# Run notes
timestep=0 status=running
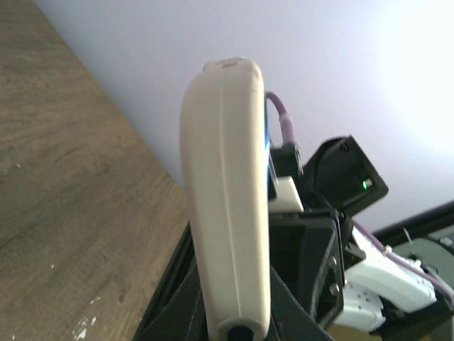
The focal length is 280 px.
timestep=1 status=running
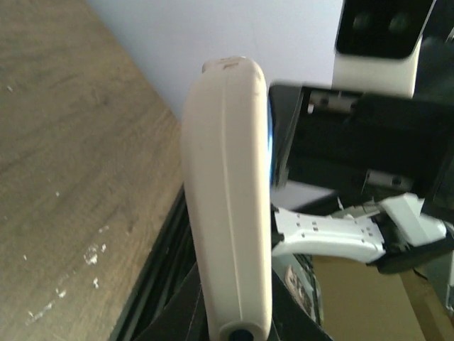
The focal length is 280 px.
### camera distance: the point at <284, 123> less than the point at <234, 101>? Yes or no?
No.

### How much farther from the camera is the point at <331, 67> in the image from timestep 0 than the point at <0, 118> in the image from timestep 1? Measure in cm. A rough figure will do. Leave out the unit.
26

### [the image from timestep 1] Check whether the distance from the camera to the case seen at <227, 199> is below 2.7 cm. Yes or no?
No.

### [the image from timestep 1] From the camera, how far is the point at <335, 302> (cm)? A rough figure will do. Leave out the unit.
312

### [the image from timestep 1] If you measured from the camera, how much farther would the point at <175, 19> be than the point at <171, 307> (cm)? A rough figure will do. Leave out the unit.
51

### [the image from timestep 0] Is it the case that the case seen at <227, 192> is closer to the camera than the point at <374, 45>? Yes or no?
Yes.

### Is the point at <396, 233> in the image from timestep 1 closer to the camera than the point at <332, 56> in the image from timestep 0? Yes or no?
Yes.

